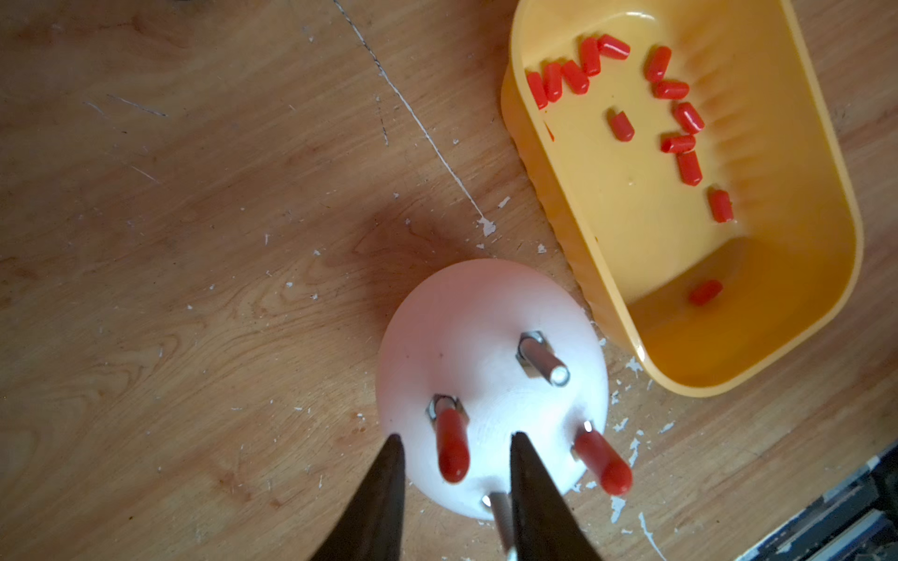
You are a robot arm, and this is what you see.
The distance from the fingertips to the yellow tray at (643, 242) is 21.9 centimeters.
